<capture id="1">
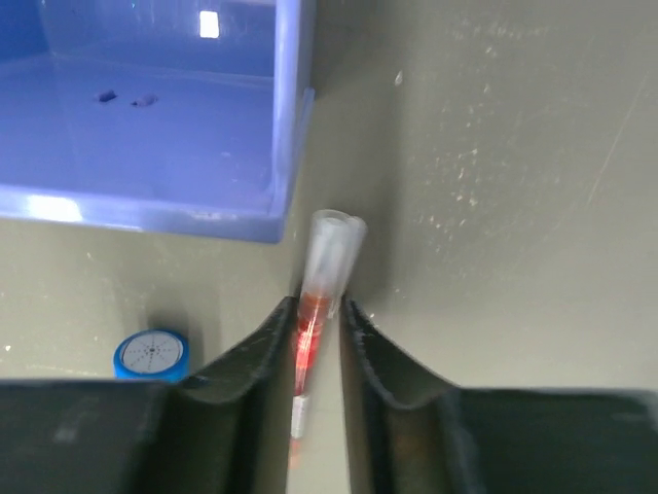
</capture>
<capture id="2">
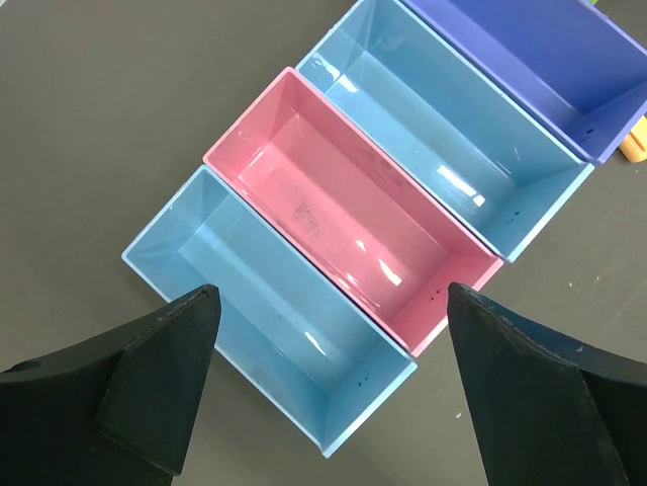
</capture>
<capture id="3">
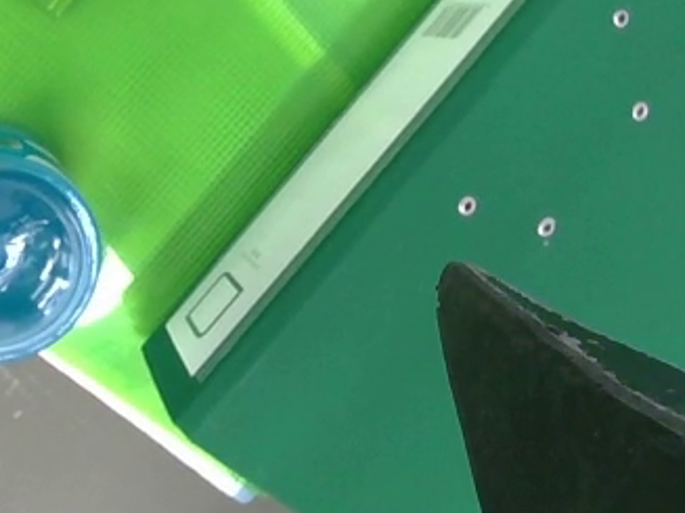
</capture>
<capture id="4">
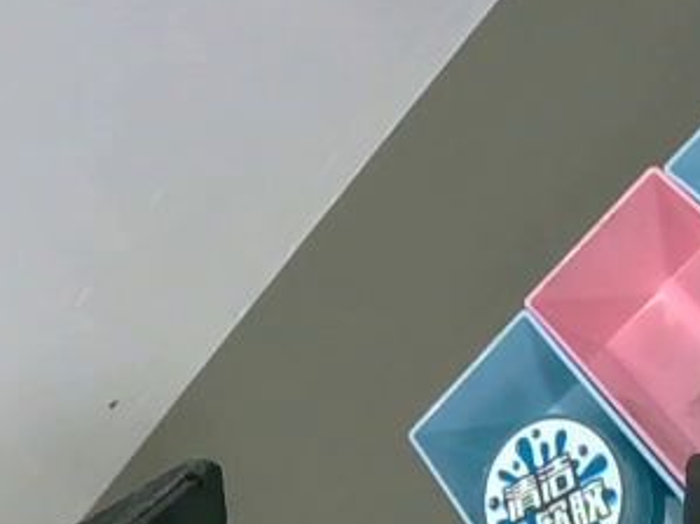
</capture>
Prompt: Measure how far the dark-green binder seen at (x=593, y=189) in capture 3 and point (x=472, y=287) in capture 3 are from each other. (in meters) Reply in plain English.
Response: I'd say 0.179 m.

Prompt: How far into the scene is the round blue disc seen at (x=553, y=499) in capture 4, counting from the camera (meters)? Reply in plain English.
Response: 0.320 m, roughly.

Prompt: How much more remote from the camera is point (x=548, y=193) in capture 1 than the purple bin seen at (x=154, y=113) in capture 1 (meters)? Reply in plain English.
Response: The gap is 0.048 m.

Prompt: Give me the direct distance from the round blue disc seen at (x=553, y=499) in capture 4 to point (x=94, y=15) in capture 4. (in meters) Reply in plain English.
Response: It's about 0.297 m.

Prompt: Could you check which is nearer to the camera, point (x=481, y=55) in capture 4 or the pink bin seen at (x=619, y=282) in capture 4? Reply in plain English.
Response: the pink bin seen at (x=619, y=282) in capture 4

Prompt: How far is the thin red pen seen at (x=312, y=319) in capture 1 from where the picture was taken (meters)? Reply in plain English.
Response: About 0.152 m from the camera.

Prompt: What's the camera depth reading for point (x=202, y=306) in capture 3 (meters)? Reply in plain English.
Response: Approximately 0.303 m.

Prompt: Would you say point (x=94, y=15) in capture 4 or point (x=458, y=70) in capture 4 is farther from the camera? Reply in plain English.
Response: I'd go with point (x=458, y=70) in capture 4.

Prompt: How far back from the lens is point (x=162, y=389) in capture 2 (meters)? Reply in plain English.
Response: Around 0.102 m.

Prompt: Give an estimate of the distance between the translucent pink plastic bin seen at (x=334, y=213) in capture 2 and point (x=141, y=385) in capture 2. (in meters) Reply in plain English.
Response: My estimate is 0.217 m.

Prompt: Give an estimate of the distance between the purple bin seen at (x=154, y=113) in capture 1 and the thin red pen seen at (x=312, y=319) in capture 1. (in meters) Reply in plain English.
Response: roughly 0.097 m

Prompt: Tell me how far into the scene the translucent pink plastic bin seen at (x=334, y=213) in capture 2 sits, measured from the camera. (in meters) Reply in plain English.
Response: Its depth is about 0.295 m.

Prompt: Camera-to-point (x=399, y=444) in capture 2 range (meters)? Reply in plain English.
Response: Around 0.295 m.

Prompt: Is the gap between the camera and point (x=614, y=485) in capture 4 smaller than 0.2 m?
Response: no

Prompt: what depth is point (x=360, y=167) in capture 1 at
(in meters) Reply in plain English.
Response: About 0.123 m from the camera.

